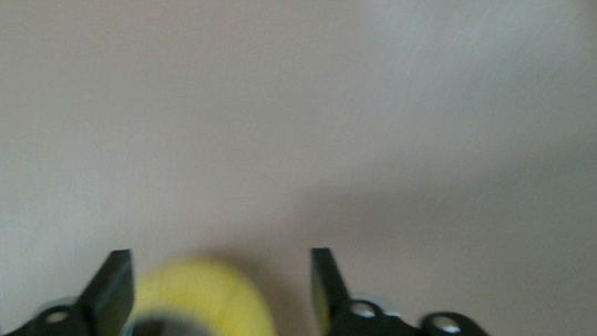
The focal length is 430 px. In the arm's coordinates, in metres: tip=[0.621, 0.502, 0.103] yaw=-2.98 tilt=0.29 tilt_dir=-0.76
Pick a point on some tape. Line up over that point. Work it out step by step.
Tape: pixel (202, 295)
Spot straight below the gripper: (262, 222)
Offset right in the picture ≈ -0.026 m
Offset up in the picture ≈ -0.031 m
Picture right, in the arm's axes = (cos(yaw), sin(yaw)) = (cos(-2.98), sin(-2.98)) = (-0.987, -0.161)
Picture up, in the arm's axes = (-sin(yaw), cos(yaw)) = (0.161, -0.987)
Move = offset right * picture right + offset up * picture up = -0.026 * (-0.987, -0.161) + (-0.031) * (0.161, -0.987) = (0.021, 0.035) m
Goal = tip + move = (0.621, 0.502) + (0.021, 0.035) = (0.642, 0.537) m
Distance to move = sqrt(0.021^2 + 0.035^2) = 0.041 m
Lined up before moving (within 0.02 m)? 0.041 >= 0.02, so no
